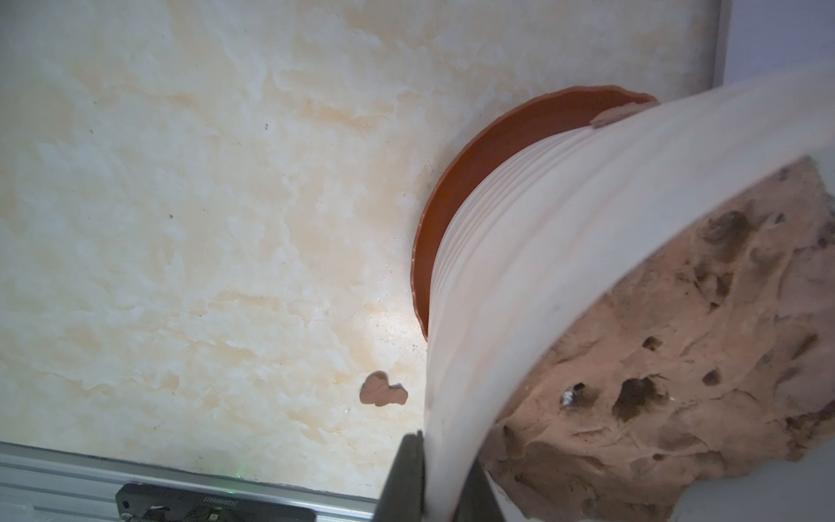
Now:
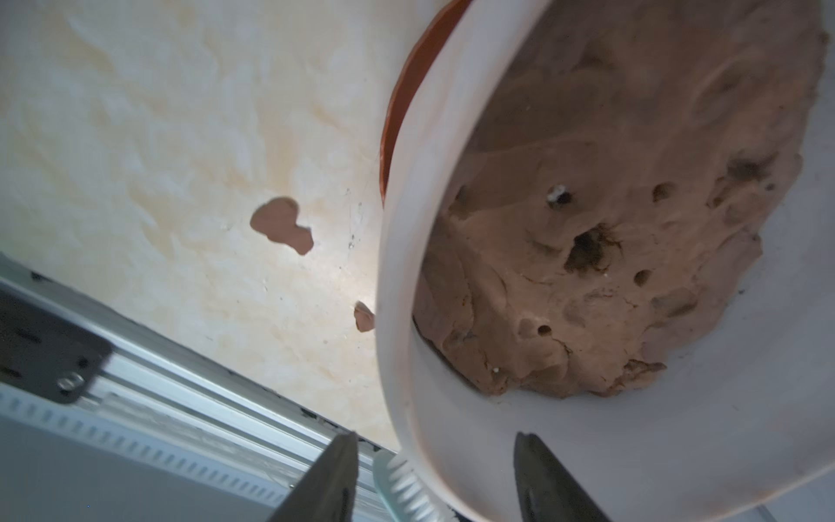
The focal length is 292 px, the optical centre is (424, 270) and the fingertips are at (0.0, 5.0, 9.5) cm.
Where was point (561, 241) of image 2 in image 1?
[600, 424]
